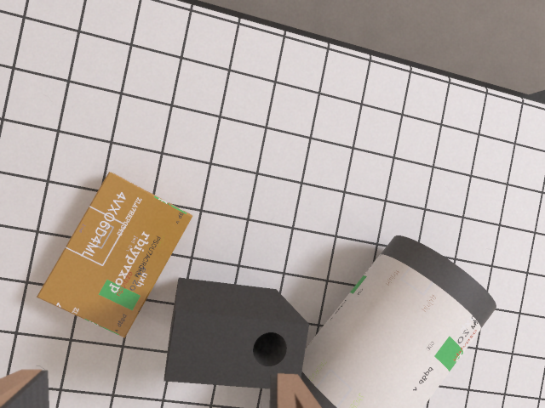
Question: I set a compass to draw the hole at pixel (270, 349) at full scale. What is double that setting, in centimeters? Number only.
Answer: 1.6

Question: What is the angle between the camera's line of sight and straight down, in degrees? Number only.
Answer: 11

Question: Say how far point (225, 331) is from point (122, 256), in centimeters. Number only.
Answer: 8.4

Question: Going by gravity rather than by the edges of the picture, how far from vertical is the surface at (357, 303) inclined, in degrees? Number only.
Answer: 12

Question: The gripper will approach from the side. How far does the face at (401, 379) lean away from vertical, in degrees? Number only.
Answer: 86

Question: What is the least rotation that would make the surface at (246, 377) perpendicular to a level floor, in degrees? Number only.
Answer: 90

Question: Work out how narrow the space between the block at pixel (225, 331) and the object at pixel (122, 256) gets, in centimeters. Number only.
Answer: 1.1

